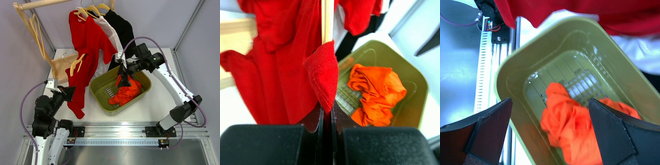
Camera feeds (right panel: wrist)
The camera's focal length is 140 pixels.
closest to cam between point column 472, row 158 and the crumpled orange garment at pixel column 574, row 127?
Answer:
Point column 472, row 158 sits closer.
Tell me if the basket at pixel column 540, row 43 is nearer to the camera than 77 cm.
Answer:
Yes.
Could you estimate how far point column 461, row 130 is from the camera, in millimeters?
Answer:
About 66 mm from the camera.
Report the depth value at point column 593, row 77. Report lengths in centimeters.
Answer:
Somewhere near 41.7 cm.
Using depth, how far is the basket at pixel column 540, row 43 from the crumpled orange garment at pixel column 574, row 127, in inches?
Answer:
It comes to 8.4 in.
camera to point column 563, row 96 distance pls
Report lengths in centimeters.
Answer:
Depth: 36.7 cm.
